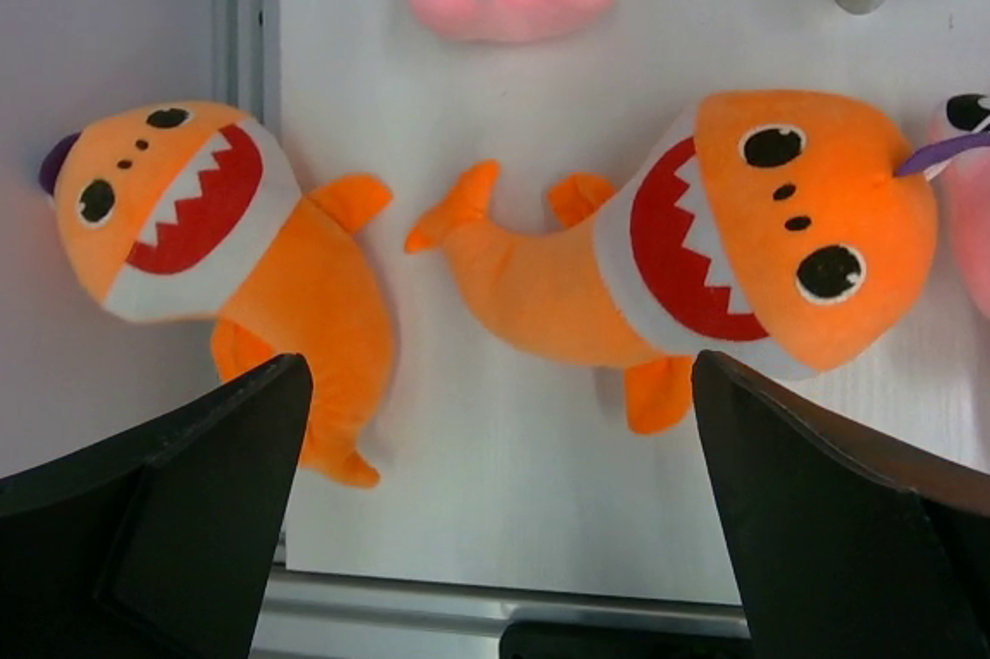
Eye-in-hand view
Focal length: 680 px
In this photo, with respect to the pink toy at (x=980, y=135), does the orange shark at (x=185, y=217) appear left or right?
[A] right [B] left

B

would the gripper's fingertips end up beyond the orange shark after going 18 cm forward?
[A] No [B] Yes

B

